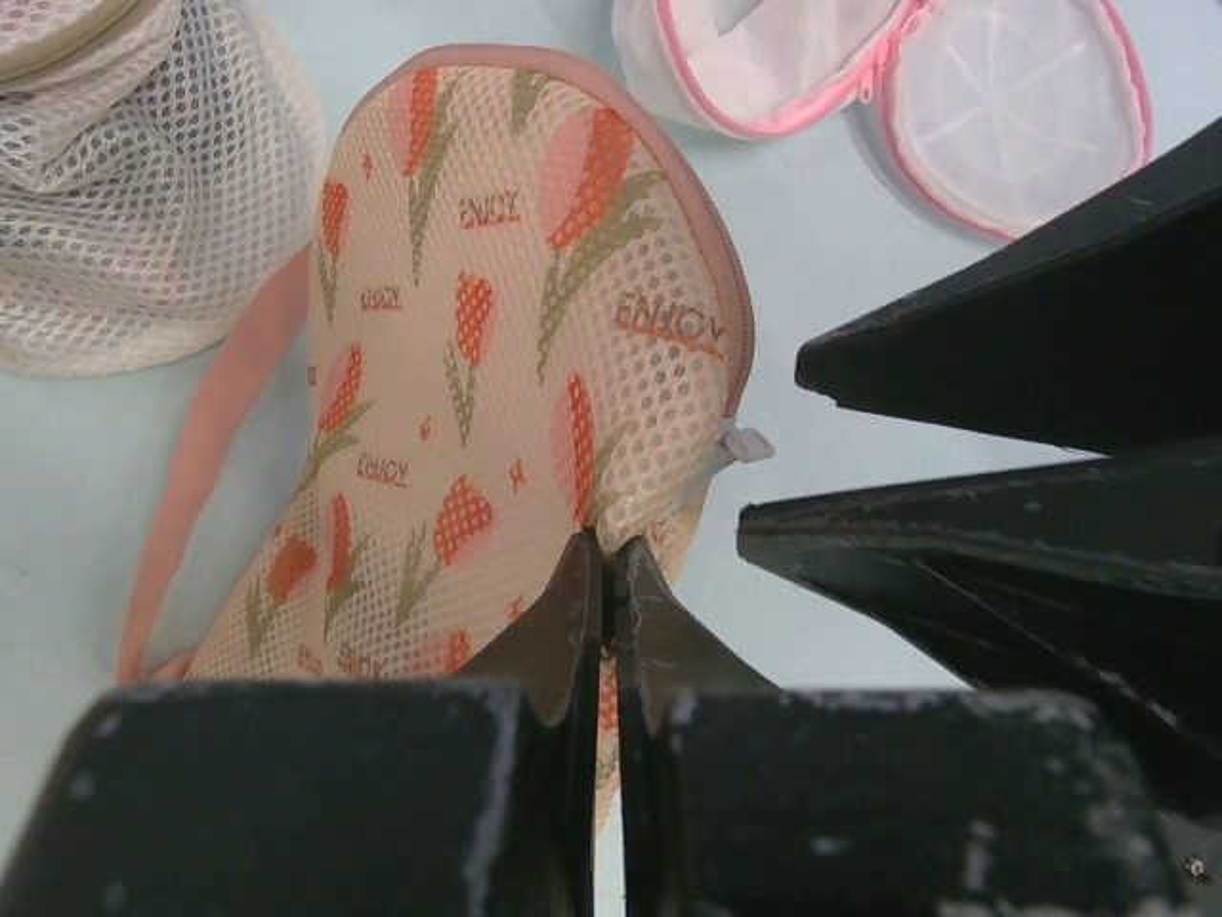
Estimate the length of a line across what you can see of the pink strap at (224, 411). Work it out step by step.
Real size ≈ 15.7 cm
Opposite edges: (120, 640), (296, 254)
Size in the image = sqrt((296 - 120)^2 + (640 - 254)^2) = 424 px
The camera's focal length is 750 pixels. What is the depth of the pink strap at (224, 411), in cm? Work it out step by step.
Distance = focal length * real size / size in the image = 750 * 15.7 / 424 = 27.8 cm
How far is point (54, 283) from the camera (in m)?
0.25
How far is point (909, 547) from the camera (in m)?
0.11
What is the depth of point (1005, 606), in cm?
11.0
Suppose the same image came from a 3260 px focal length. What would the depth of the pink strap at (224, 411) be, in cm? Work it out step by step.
Distance = focal length * real size / size in the image = 3260 * 15.7 / 424 = 120.7 cm
